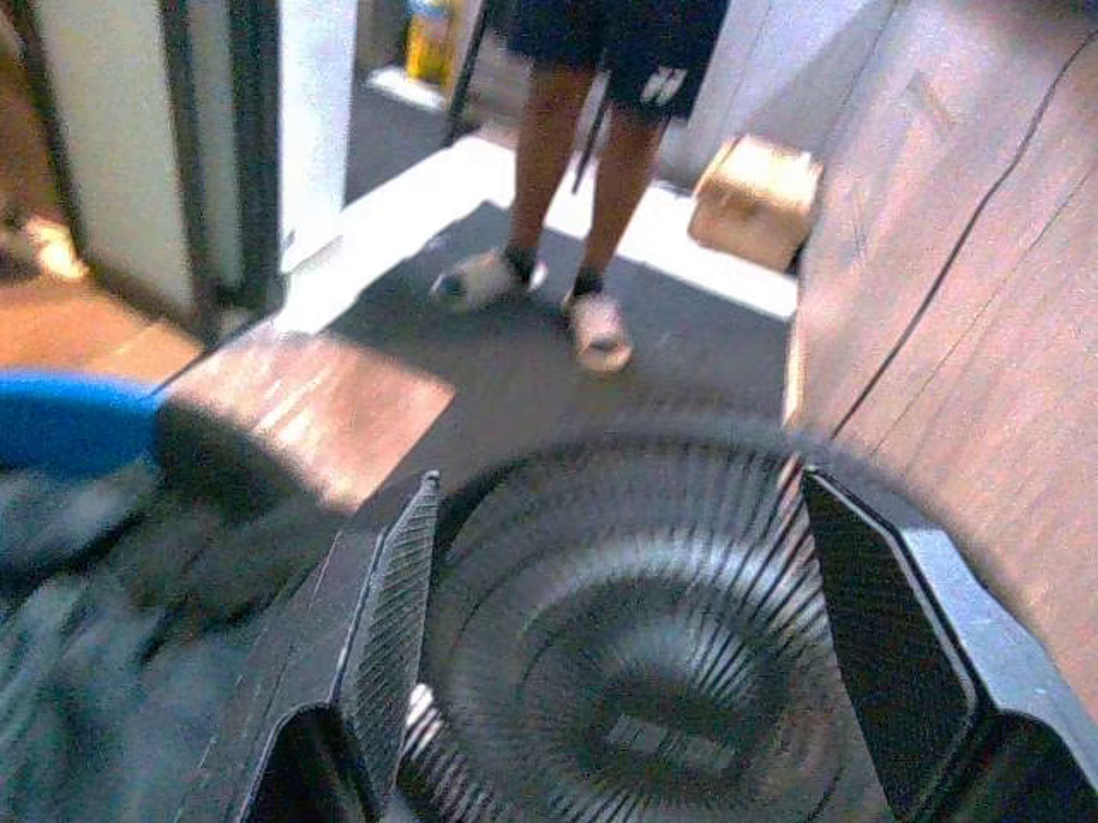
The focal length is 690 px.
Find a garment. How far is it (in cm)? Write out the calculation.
Pixel: (654, 43)
Endpoints: (536, 60), (707, 60)
Size in the image = 707 - 536 = 171 px
True size: about 27.5 cm
Distance from the camera = focal length * true size / size in the image = 690 * 27.5 / 171 = 111.0 cm
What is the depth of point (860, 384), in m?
1.03
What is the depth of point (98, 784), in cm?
22.7
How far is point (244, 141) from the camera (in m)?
1.02
